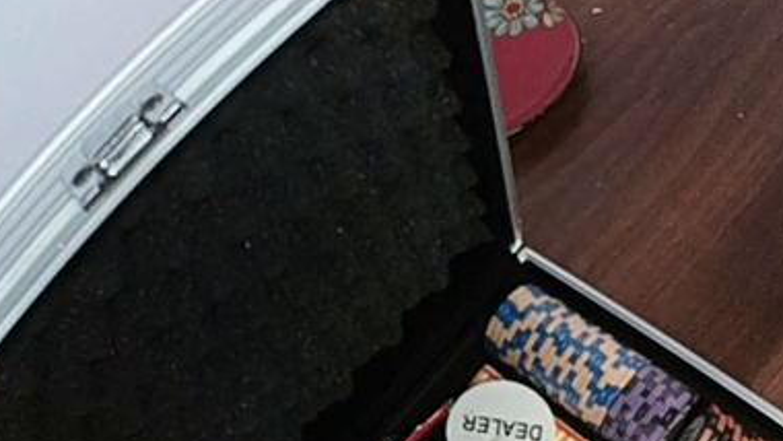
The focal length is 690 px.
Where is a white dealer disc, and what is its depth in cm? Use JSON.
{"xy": [497, 425], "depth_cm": 29.5}
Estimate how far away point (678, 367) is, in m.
0.29
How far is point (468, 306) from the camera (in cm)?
32.3
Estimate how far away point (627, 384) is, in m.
0.28
